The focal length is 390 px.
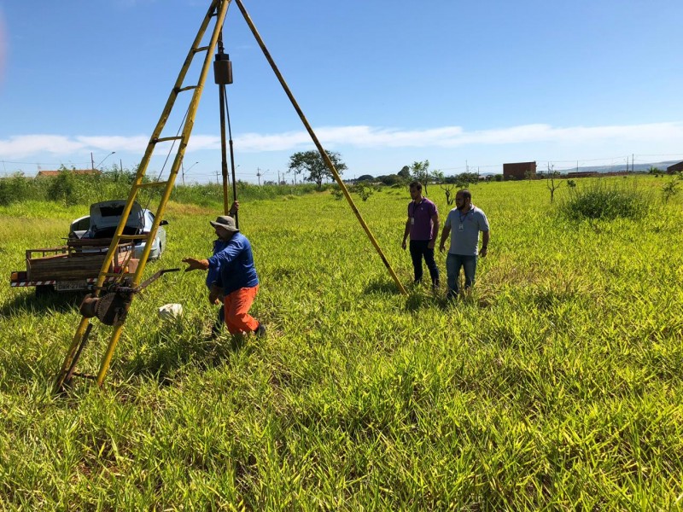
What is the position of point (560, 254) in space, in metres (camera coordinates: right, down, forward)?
(4.06, -0.02, 7.26)

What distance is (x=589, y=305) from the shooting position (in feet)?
15.4

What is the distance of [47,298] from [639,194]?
590 inches

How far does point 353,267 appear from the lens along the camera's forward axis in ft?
24.2

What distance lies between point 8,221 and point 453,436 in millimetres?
17549

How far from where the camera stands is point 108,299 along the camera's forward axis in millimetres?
3168

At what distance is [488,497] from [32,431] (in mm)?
3049

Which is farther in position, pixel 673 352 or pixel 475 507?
pixel 673 352

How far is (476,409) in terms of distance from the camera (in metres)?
2.83

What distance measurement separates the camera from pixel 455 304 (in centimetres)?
503

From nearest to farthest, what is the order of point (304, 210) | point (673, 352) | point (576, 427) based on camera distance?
point (576, 427) < point (673, 352) < point (304, 210)

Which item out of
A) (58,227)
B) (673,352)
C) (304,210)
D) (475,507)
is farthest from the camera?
(304,210)

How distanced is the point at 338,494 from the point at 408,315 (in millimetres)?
2794

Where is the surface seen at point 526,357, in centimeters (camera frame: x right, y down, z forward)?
(164, 91, 348)

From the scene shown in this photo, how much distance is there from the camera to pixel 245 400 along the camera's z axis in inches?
122

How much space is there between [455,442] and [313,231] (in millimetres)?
10488

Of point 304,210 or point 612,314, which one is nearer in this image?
point 612,314

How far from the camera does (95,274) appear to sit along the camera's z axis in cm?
530

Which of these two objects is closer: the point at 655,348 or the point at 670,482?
the point at 670,482

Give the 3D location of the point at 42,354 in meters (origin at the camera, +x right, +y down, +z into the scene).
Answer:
(-2.92, 0.96, 3.82)

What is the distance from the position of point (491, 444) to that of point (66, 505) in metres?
2.49

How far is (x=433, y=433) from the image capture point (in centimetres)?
261

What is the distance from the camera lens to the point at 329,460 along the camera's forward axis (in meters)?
2.43
